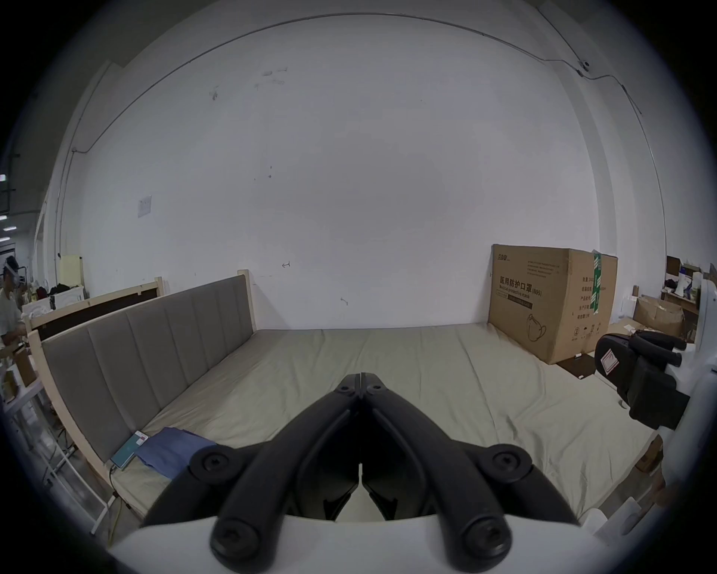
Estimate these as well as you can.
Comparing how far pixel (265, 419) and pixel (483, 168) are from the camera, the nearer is pixel (265, 419).
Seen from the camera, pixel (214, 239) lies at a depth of 116.2 cm.
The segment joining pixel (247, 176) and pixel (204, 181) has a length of 37.5 cm.
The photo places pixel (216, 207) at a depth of 112.5 cm.
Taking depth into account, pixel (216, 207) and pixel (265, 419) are 128.1 cm apart.
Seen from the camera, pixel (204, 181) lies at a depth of 108.7 cm.
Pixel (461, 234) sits 114.7 cm from the camera.
